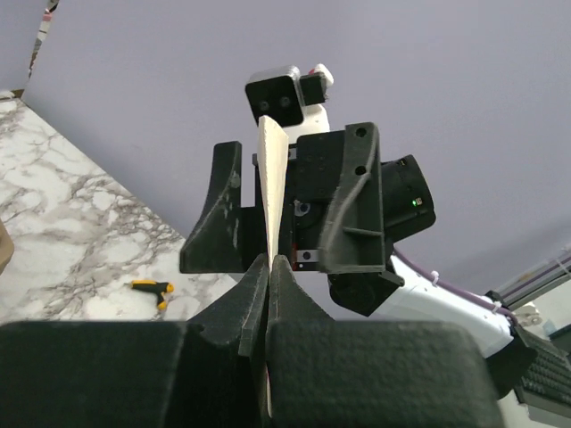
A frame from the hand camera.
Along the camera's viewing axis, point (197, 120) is 71.1 cm out.
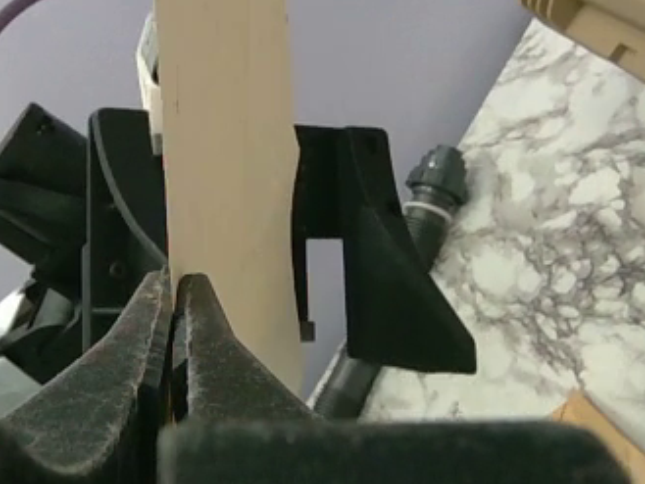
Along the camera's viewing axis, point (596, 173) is 74.8 cm out.
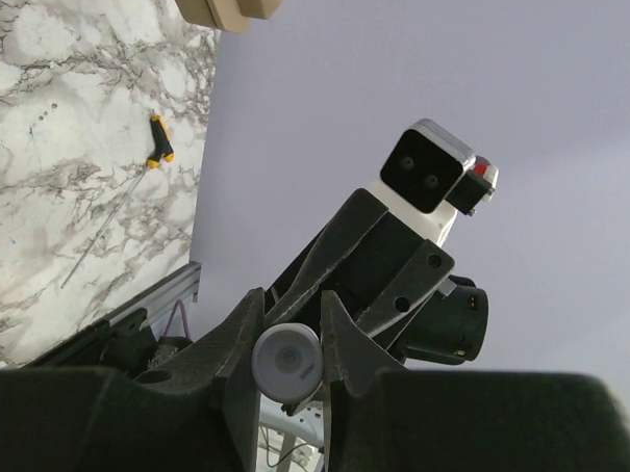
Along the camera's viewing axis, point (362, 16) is 70.4 cm out.
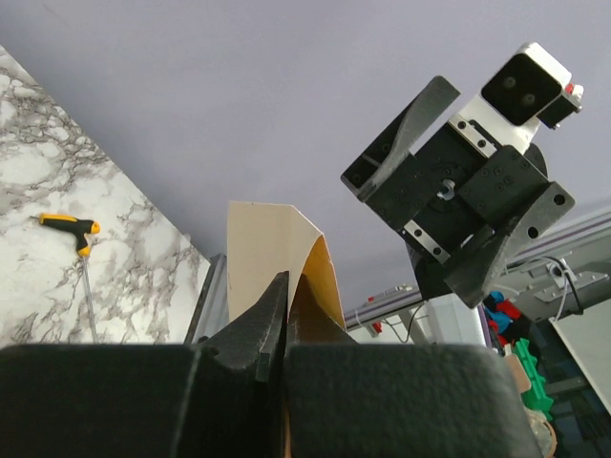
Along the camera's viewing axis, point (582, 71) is 56.7 cm out.
